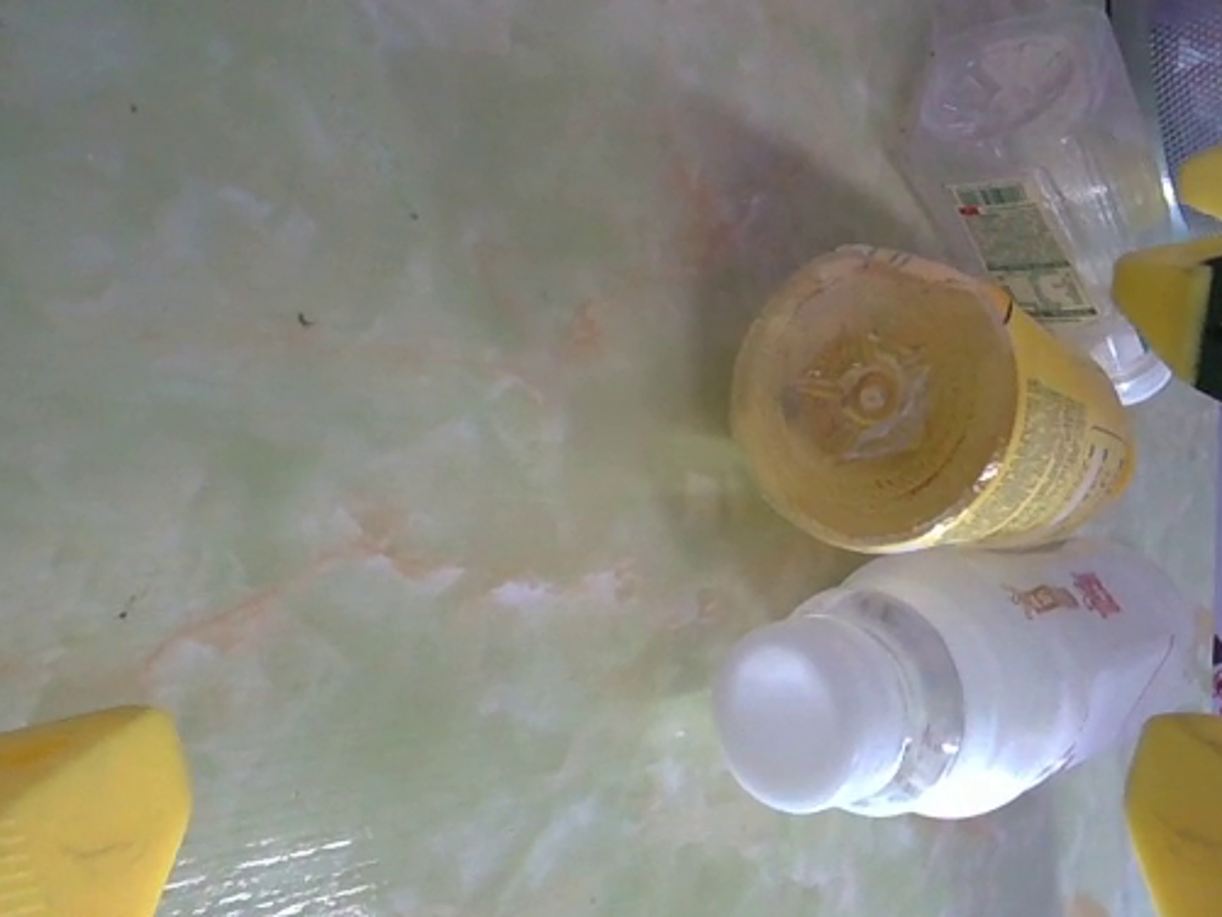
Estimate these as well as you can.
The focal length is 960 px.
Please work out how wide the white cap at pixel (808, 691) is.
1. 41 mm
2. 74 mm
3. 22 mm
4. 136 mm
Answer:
1. 41 mm
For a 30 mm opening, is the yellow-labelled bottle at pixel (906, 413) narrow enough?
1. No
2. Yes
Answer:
1. No
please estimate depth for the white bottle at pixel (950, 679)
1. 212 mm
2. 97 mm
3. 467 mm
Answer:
1. 212 mm
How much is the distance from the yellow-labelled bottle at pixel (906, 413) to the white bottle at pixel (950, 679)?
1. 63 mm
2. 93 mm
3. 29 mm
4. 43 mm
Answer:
1. 63 mm
